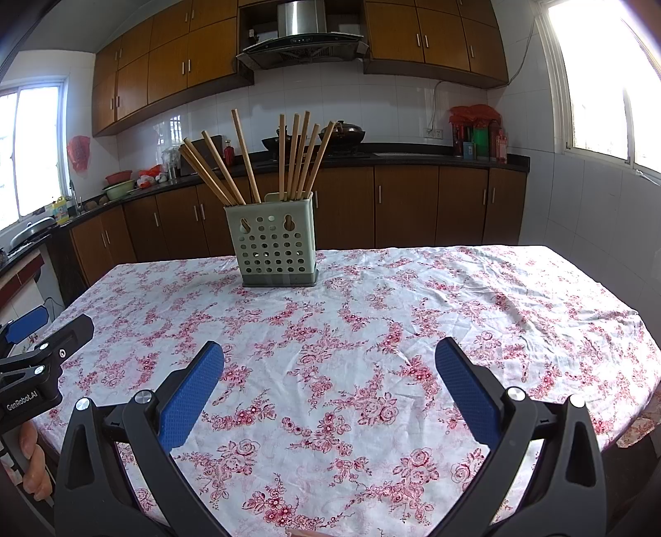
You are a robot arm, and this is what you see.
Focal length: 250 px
the surface at x=371, y=177 distance to camera:
1.4 metres
depth order the surface at x=149, y=103 vs the surface at x=364, y=467 - farther:
the surface at x=149, y=103
the surface at x=424, y=237 depth estimate:
1.6 metres
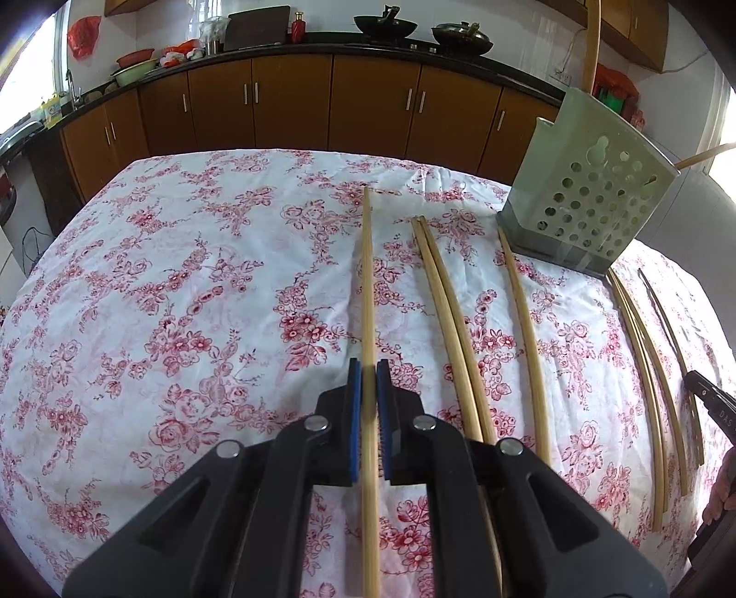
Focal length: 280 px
the surface at x=151, y=140 distance to camera:
1.1 metres
depth order the surface at x=436, y=430 vs the surface at x=518, y=265 - farther:
the surface at x=518, y=265
the surface at x=220, y=136 depth estimate:
1.1 metres
